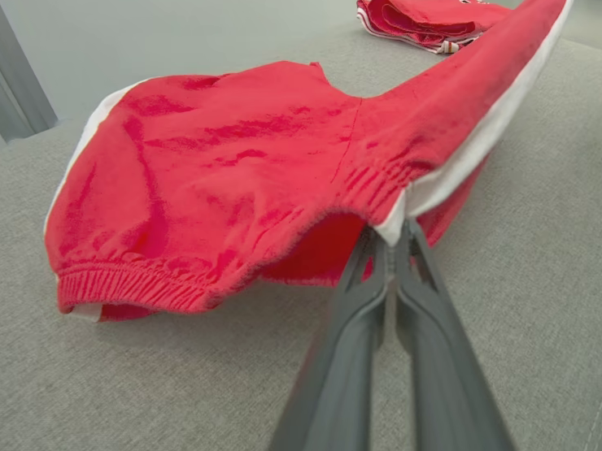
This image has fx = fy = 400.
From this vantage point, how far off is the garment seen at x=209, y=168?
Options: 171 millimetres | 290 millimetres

290 millimetres

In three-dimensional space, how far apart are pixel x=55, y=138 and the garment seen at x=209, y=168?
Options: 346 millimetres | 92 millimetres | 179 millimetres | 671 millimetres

179 millimetres

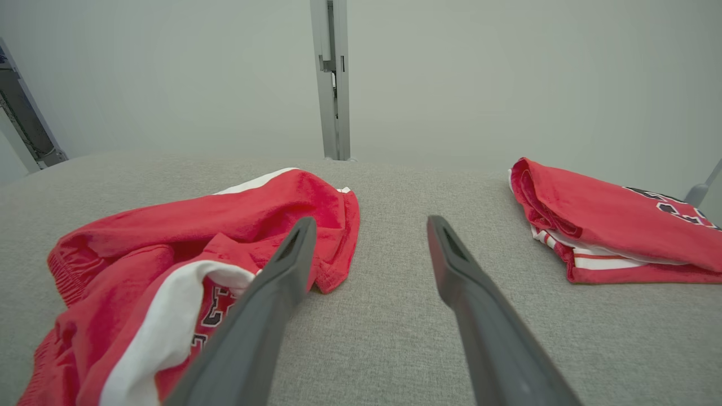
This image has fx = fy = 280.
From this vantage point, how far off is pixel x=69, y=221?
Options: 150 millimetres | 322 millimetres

322 millimetres

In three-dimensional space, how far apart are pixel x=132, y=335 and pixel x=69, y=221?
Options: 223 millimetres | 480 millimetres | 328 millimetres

328 millimetres

